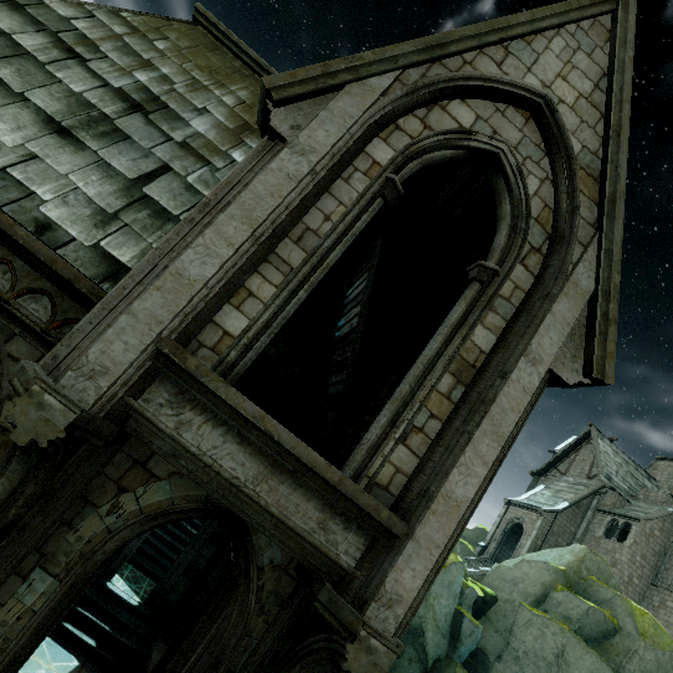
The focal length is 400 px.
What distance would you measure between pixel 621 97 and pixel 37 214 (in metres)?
8.02

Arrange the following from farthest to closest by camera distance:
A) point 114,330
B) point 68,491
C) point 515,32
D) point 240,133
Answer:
point 240,133, point 515,32, point 68,491, point 114,330

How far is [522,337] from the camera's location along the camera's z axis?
5027 millimetres

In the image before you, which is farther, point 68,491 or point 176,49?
point 176,49

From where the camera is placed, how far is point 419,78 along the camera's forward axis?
5.34 m

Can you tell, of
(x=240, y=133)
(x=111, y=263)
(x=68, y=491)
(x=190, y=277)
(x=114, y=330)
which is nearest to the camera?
(x=114, y=330)

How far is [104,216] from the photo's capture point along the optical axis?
17.1ft

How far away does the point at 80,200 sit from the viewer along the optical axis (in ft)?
16.9

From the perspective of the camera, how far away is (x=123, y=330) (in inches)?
146

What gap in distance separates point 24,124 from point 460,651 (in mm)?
24499

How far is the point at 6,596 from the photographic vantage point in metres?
4.04

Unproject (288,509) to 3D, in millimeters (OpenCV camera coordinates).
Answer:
(-499, 1796, 3981)

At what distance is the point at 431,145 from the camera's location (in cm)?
548

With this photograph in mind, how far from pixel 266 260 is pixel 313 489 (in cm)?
257

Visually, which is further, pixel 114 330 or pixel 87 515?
pixel 87 515

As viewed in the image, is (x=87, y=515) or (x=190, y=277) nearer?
(x=190, y=277)

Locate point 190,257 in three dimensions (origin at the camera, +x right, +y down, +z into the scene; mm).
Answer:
(-1498, -795, 4036)

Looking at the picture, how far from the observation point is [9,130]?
16.9 ft

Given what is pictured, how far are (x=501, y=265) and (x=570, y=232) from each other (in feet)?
3.54

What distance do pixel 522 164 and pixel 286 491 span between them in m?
5.31

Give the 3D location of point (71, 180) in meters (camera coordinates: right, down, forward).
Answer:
(-3.53, -2.06, 5.22)

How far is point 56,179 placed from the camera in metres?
5.12

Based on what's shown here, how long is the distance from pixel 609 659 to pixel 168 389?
80.4 feet
